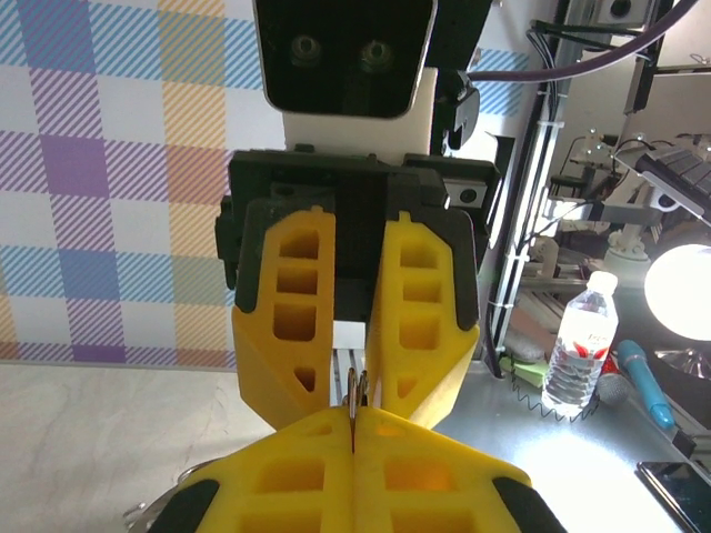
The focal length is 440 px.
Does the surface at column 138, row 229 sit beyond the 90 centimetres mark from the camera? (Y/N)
N
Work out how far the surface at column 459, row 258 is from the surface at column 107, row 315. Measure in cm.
about 76.3 centimetres
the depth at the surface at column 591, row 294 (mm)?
about 630 millimetres
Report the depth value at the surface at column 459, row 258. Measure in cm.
about 12.7 centimetres
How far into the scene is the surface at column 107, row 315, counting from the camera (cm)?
about 74.1 centimetres
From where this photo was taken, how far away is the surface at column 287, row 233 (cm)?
about 12.5 centimetres
